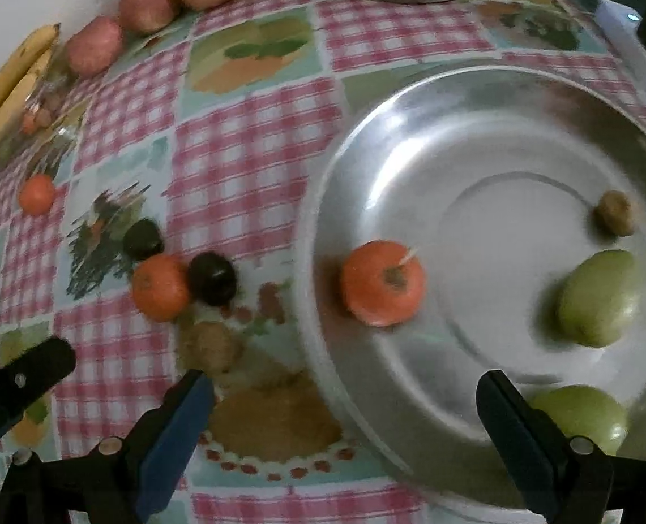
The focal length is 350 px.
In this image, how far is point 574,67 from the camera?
180 millimetres

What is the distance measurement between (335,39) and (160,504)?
28.5 centimetres

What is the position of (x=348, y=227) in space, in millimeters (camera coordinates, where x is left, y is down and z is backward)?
(-12, -16, -161)

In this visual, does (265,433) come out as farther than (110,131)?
No

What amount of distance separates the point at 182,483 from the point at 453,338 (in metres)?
0.163

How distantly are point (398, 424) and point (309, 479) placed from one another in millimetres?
56

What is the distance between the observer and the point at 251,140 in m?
0.208

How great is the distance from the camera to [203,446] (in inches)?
6.14

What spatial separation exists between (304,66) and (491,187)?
0.154 metres

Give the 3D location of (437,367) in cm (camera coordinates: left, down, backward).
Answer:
(-5.2, 4.7, -14.5)

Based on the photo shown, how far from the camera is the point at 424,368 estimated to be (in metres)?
0.146

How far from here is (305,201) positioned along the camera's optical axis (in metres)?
0.150

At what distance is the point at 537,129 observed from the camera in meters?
0.166

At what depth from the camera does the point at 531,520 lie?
8.7 cm

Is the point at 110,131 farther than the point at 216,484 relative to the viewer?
Yes

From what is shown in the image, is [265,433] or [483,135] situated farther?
[483,135]

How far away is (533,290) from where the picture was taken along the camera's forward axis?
146 millimetres
